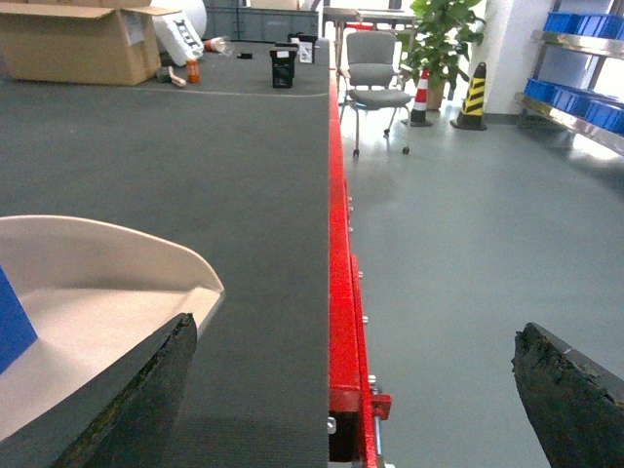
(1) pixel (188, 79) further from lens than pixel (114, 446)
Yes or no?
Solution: yes
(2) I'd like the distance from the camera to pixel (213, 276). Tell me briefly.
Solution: In this image, the depth of pixel (213, 276) is roughly 297 millimeters.
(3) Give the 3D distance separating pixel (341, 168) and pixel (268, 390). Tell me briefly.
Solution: The estimated distance from pixel (268, 390) to pixel (341, 168) is 554 millimeters.
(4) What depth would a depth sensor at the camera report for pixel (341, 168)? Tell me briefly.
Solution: Pixel (341, 168) sits 825 millimeters from the camera.
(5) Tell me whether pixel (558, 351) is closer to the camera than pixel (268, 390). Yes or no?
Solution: yes
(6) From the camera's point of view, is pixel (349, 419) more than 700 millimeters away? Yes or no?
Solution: no
